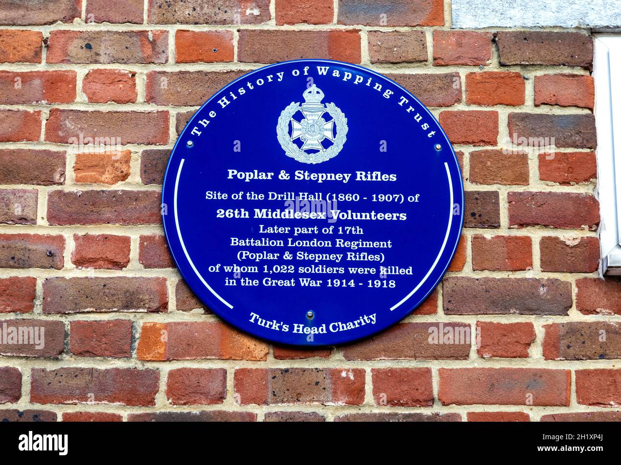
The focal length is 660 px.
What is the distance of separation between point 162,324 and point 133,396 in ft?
0.56

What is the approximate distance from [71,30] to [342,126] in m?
0.72

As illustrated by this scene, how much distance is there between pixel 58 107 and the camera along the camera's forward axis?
1608 millimetres

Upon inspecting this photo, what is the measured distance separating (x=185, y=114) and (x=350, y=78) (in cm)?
41

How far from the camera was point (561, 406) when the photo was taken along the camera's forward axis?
4.94 feet

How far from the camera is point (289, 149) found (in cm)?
157

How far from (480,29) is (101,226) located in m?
1.05

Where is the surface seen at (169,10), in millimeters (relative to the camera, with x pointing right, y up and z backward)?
(-353, 558, -1649)

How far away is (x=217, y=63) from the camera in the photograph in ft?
5.34

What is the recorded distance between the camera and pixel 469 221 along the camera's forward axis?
5.16 feet

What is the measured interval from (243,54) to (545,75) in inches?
29.6

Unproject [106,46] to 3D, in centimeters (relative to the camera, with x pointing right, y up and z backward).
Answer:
(-51, 46, -163)

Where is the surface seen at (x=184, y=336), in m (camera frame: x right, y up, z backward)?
(-0.29, -0.24, -1.52)

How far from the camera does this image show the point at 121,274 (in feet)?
5.07

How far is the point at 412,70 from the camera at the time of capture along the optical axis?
164 cm

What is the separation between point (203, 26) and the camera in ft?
5.39

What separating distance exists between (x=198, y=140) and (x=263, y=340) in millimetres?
501

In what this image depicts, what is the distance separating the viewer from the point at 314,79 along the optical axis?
161 cm
